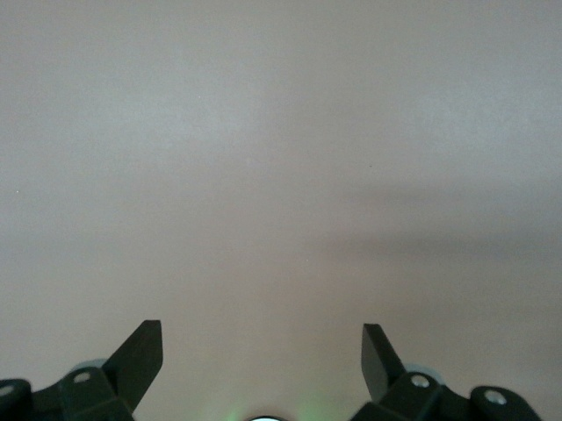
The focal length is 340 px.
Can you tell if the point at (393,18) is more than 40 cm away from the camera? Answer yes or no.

yes

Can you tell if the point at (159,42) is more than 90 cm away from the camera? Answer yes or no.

no

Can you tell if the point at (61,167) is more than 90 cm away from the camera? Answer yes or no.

no

